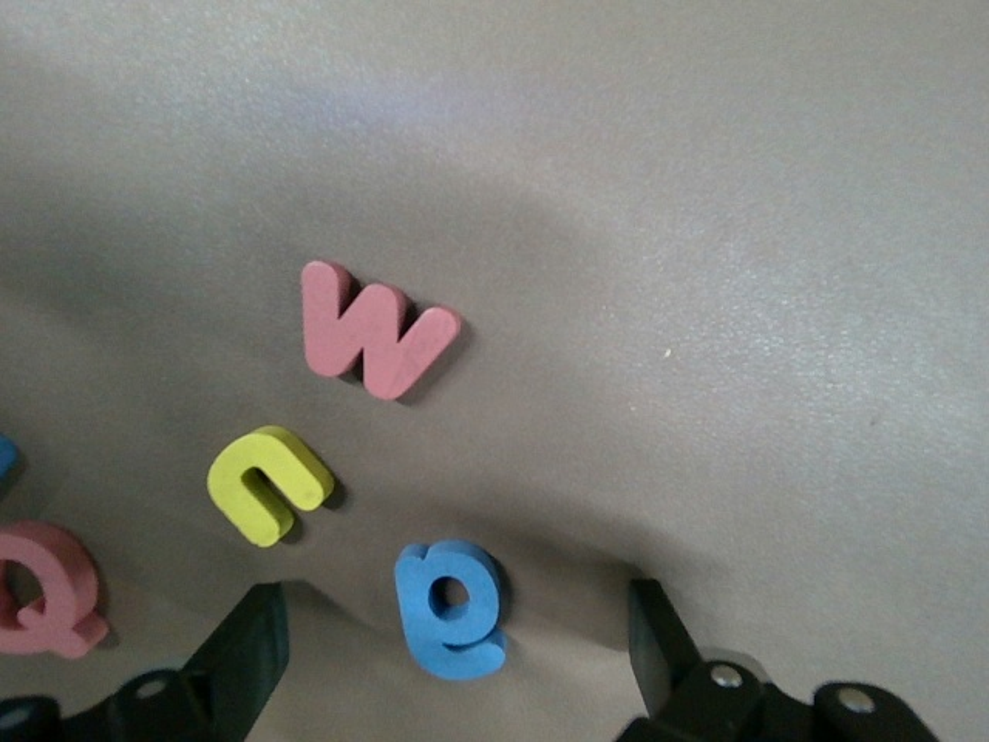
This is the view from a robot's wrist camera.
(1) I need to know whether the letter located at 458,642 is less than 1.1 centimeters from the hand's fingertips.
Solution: No.
